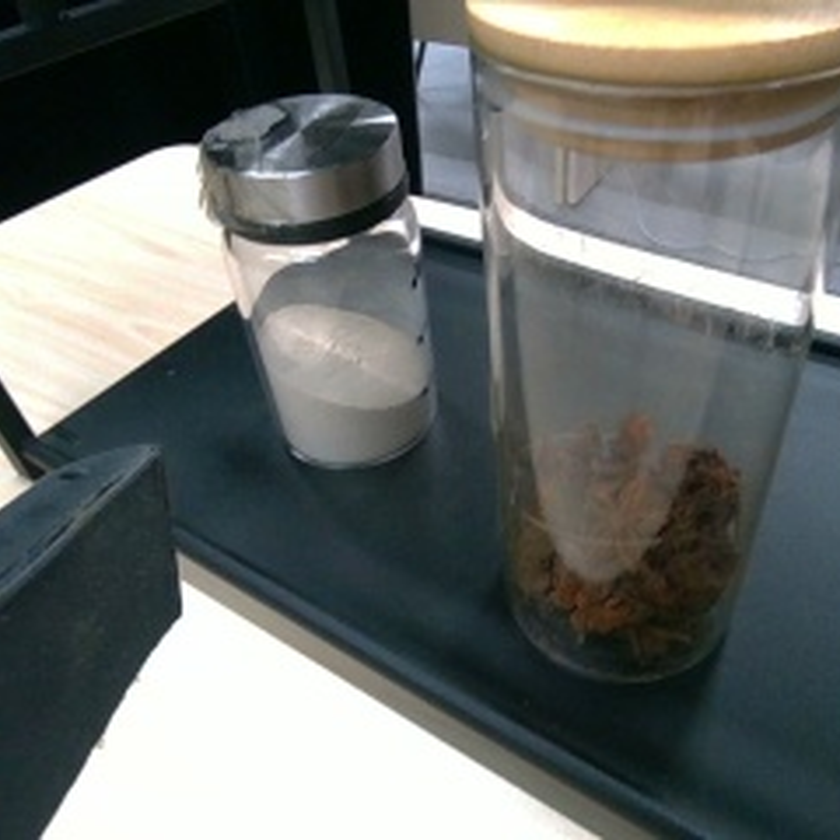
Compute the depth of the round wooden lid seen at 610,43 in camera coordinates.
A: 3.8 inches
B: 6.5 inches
A
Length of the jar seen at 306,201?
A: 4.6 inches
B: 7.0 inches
A
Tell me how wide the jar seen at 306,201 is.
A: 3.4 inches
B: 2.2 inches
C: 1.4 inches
B
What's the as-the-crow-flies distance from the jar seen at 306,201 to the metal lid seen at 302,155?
0.5 inches
